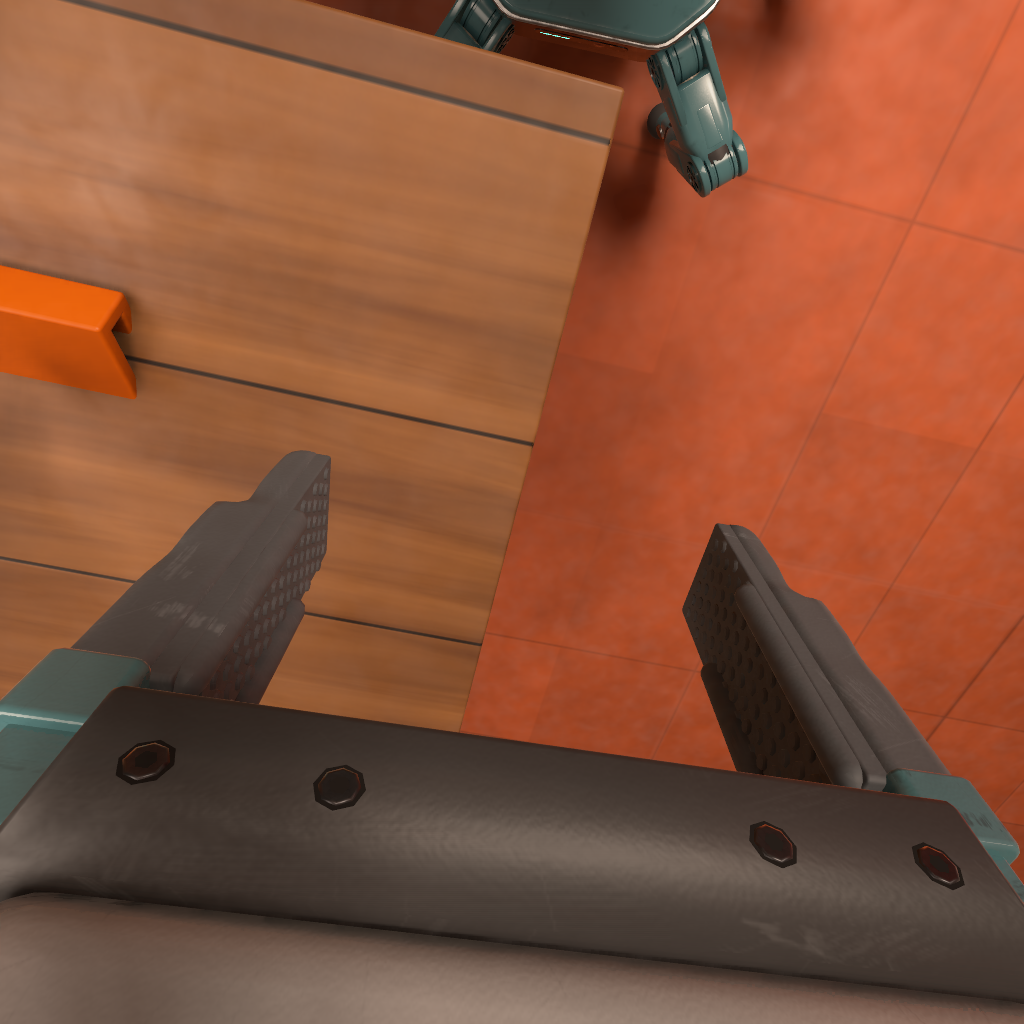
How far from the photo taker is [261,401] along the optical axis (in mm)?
310

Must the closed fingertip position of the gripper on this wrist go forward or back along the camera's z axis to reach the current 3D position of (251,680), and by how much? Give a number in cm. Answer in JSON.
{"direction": "back", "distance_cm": 4.5}

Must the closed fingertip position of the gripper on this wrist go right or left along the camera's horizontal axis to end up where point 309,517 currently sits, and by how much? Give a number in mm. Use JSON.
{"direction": "left", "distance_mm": 46}

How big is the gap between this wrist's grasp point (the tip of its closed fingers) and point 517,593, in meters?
1.20

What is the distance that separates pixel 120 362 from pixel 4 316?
0.151 feet

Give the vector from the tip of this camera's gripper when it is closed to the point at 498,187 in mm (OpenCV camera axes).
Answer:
(-7, -148, 110)

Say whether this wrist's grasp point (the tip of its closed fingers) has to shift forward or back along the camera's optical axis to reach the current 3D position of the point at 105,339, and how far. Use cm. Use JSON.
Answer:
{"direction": "forward", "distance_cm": 12.1}

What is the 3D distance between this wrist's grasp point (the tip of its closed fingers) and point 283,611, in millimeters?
59

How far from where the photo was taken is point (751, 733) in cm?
11.7

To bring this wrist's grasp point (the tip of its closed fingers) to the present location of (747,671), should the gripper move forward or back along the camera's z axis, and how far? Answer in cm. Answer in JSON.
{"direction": "back", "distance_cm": 3.2}

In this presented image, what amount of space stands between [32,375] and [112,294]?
6.9cm

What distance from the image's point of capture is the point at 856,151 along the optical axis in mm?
938

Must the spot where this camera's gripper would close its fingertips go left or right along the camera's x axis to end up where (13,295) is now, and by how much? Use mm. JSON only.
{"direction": "left", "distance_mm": 224}

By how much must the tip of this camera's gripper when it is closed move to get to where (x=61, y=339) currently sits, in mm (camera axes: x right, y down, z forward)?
(-208, -86, 123)

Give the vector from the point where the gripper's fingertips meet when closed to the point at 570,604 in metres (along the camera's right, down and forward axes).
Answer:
(0.130, 0.201, 1.200)

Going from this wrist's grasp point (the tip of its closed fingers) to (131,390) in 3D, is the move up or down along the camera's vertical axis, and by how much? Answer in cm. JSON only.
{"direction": "up", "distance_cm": 6.8}

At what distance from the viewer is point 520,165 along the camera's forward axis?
0.26 metres

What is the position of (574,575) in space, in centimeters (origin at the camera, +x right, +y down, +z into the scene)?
(13.7, 13.9, 131.6)

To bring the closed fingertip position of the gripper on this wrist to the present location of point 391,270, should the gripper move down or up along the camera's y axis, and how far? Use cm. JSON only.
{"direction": "up", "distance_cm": 11.8}

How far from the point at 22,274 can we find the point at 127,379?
5.9 centimetres
